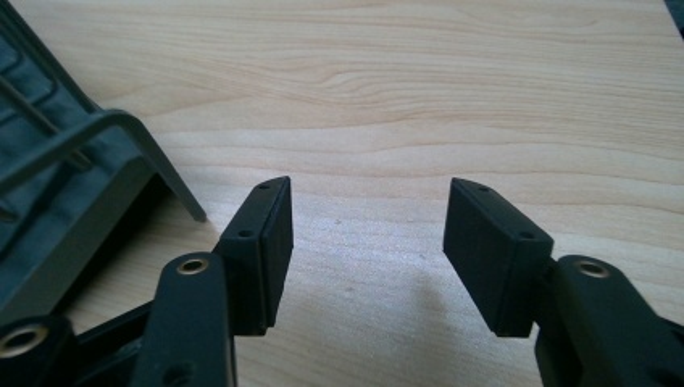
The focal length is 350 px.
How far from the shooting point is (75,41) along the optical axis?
0.686 ft

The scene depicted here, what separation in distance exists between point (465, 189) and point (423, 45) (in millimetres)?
127

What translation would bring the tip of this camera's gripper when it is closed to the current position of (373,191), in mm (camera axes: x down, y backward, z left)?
(-7, -27, -4)

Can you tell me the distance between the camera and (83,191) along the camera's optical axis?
99 mm

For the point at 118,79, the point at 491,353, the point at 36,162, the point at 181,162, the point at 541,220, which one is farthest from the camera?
the point at 118,79

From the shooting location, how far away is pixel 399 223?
13.2 centimetres

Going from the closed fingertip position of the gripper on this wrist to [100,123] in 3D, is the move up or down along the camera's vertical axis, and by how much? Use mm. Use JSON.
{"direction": "up", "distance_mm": 23}

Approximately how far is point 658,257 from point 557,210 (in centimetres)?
3.4

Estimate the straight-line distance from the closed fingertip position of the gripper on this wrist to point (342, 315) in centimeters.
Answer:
3.5

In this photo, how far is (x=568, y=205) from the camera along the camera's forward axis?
0.432ft

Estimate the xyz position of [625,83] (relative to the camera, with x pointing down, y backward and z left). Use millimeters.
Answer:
(-53, -166, -135)

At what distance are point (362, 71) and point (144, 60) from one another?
0.122 m

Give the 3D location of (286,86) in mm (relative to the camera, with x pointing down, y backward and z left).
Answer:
(-54, -177, 28)

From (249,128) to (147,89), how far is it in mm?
66

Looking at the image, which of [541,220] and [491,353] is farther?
[541,220]

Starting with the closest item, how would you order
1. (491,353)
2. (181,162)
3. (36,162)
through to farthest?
(36,162) < (491,353) < (181,162)

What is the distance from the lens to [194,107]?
0.172 metres

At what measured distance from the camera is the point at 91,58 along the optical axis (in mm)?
199

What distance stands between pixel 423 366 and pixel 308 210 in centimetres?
6.7

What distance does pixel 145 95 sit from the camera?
17.8 cm

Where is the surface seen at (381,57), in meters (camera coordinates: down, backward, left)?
(-0.072, -0.185, -0.021)

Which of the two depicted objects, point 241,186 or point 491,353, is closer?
point 491,353

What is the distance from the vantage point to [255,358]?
4.28 inches

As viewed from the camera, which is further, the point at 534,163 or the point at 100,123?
the point at 534,163

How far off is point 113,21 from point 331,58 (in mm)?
146

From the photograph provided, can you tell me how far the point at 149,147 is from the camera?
97 mm

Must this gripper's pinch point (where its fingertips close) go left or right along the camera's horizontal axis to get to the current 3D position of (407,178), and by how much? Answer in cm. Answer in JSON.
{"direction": "right", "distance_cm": 1.8}
